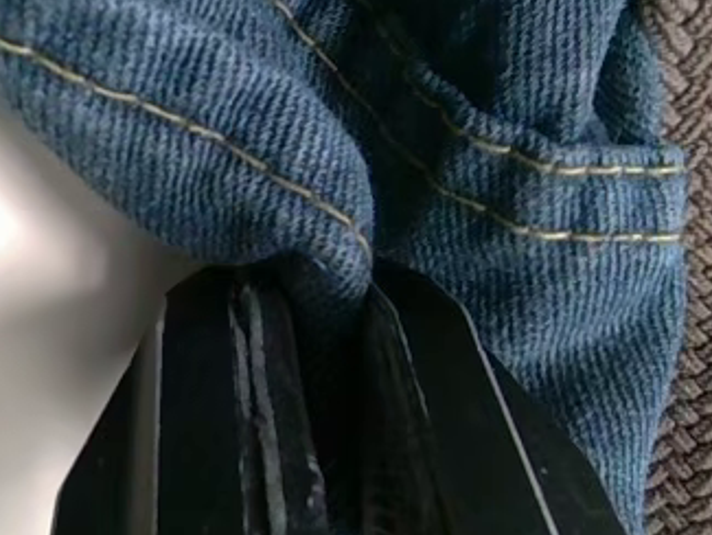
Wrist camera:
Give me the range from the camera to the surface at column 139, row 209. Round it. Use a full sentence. Measured from the camera, the surface at column 139, row 209 is 3 inches away.
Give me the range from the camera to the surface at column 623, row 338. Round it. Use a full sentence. Measured from the camera, the surface at column 623, row 338 is 4 inches away.
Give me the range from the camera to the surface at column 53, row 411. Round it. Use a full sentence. Measured from the camera, the surface at column 53, row 411 is 4 inches away.
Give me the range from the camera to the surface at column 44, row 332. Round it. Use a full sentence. Measured from the camera, the surface at column 44, row 332 is 4 inches away.
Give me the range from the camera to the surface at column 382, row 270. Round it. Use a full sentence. Measured from the camera, the surface at column 382, row 270 is 3 inches away.
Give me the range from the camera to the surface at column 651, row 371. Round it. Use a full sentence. Measured from the camera, the surface at column 651, row 371 is 4 inches away.
